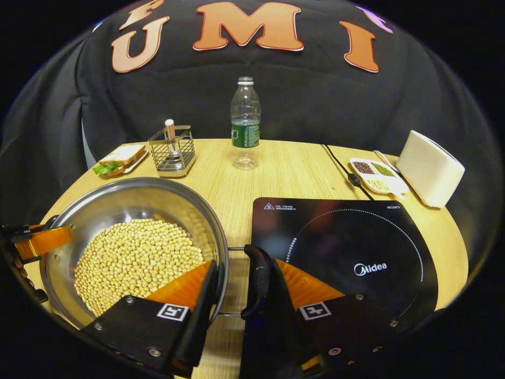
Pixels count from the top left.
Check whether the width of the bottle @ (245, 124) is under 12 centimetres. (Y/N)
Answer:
Y
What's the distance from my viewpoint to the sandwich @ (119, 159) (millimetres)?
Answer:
approx. 375 millimetres
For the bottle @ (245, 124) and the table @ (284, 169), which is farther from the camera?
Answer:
the table
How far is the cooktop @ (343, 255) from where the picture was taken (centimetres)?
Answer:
approx. 15.6 centimetres
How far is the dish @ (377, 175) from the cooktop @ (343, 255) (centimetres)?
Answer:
approx. 33.3 centimetres
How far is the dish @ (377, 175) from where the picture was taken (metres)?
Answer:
approx. 0.350 metres
